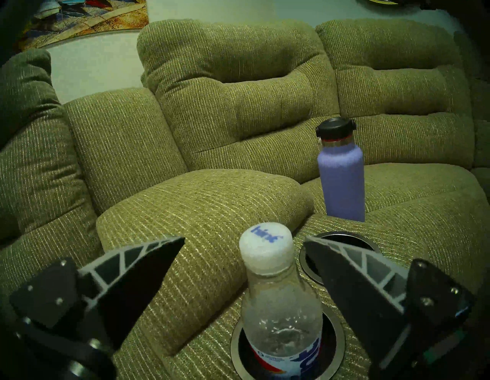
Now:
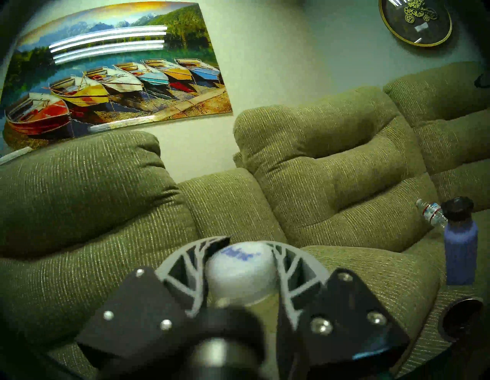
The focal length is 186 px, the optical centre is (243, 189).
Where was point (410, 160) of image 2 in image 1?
[321, 98]
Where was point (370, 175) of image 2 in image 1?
[276, 107]
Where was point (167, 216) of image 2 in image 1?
[39, 130]
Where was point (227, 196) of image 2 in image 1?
[116, 113]
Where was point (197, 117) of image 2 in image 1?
[107, 32]
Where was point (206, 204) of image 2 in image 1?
[91, 122]
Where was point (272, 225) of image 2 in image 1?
[169, 149]
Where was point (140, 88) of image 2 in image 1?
[57, 11]
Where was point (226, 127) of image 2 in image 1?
hidden
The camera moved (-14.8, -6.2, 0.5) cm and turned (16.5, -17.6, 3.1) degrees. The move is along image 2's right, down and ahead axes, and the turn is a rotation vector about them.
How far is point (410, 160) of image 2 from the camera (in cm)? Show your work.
In image 1: (321, 98)
Lens distortion: too large to triangulate
Estimated depth ≈ 60.4 cm
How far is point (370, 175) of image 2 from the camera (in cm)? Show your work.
In image 1: (276, 107)
Lens distortion: too large to triangulate
Estimated depth ≈ 60.9 cm
